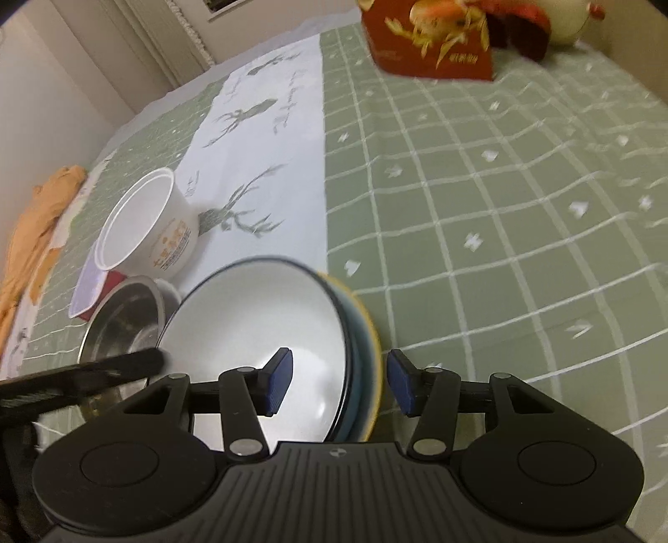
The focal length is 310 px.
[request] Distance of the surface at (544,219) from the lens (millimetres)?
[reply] Roughly 204 millimetres from the viewpoint.
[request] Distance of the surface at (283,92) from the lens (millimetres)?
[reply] I'd say 506 millimetres.
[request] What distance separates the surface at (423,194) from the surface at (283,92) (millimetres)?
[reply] ~411 millimetres
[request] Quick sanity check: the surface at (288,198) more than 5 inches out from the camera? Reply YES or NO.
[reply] YES
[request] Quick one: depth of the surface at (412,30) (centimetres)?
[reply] I'd estimate 33.2 centimetres.
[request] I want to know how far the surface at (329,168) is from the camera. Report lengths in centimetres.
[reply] I'd estimate 32.6 centimetres.
